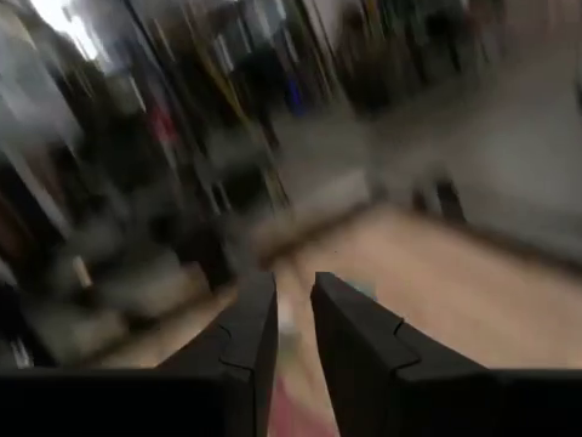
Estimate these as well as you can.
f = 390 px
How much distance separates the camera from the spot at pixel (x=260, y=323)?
7.3 cm
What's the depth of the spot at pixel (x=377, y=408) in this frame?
6.5 cm
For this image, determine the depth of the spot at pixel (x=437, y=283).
49.0 cm
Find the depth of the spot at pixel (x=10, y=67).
174.0 cm
